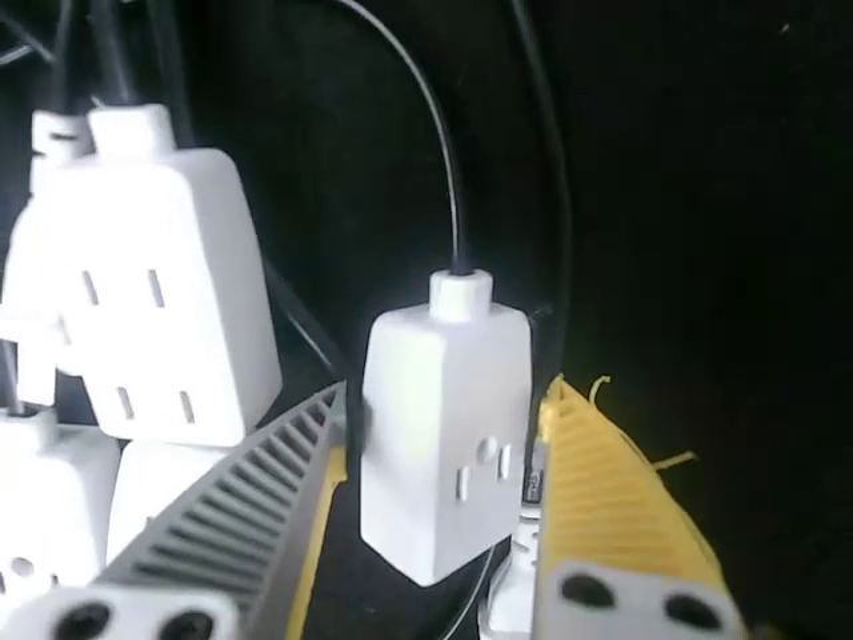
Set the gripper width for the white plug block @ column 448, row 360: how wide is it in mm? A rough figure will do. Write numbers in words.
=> twenty-nine millimetres
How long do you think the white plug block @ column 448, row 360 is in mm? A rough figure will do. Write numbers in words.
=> fifty-four millimetres
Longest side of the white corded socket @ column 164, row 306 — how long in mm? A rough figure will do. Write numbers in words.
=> fifty-six millimetres
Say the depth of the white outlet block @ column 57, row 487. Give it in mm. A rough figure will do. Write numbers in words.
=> one hundred eighteen millimetres
